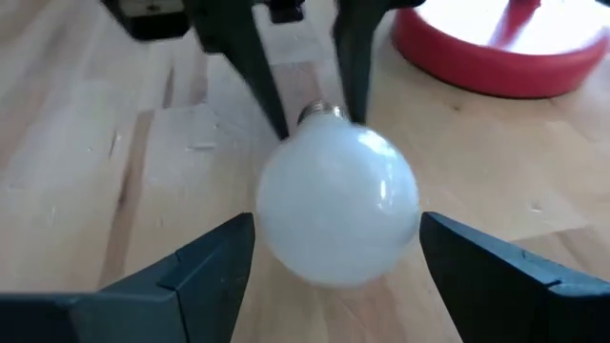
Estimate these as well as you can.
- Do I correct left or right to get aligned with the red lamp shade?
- Right
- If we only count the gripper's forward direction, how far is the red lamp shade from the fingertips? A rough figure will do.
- 11 centimeters
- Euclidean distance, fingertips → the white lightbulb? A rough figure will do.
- 2 centimeters
